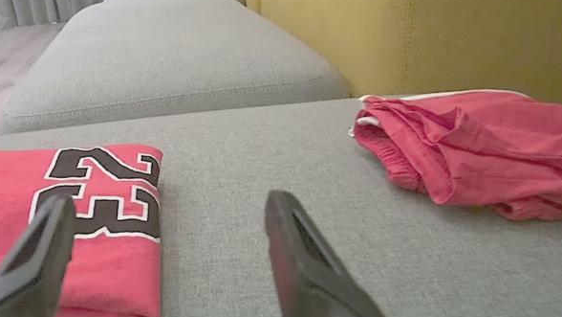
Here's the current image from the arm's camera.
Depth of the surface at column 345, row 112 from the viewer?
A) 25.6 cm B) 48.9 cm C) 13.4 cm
B
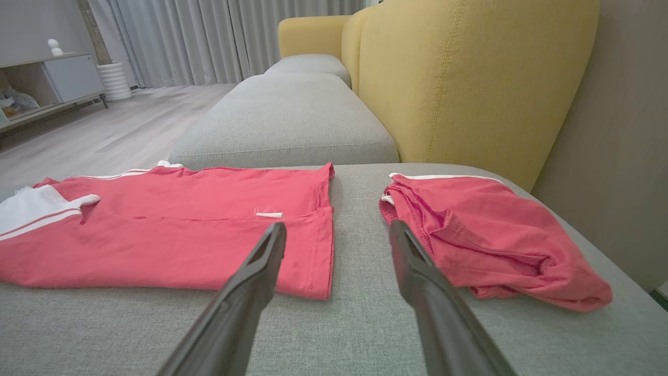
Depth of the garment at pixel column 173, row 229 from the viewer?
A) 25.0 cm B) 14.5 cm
A
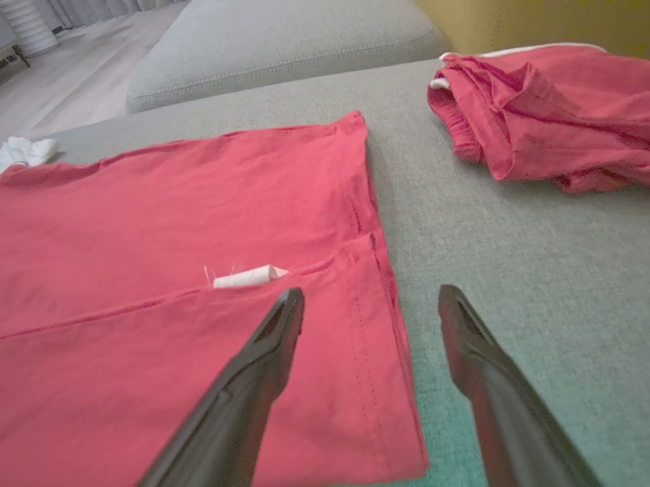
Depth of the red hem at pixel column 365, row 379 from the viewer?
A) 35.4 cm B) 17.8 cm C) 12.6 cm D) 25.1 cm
C
